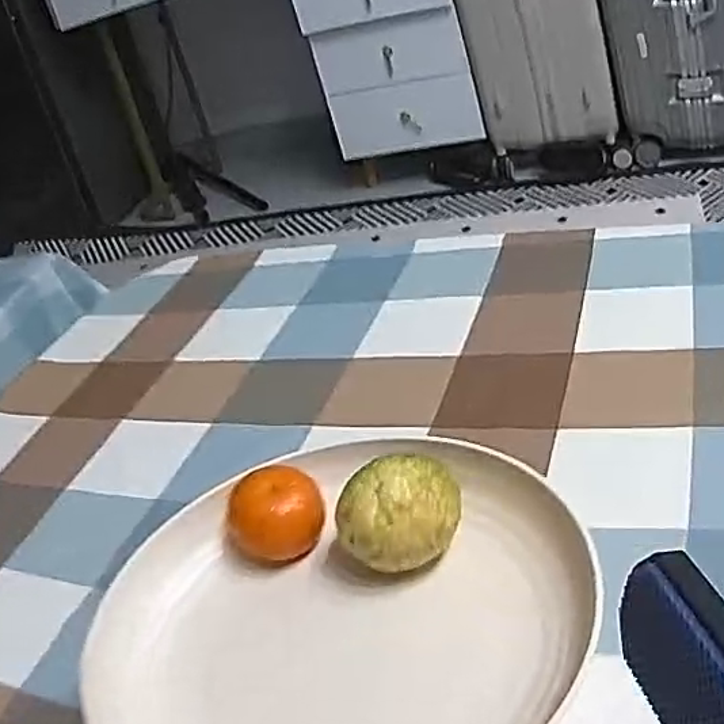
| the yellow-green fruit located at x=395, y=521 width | 49 mm |
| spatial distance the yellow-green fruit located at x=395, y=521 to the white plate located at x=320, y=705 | 75 mm |
